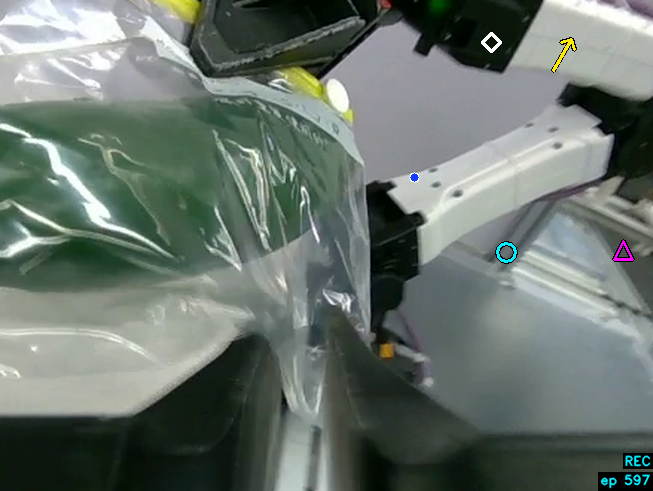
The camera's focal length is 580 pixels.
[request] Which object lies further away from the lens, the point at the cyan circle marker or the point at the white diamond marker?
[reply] point at the cyan circle marker
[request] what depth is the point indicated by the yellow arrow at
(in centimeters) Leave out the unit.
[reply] 40.4
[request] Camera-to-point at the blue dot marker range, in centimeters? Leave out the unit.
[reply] 50.3
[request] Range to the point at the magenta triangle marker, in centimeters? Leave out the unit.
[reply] 122.1
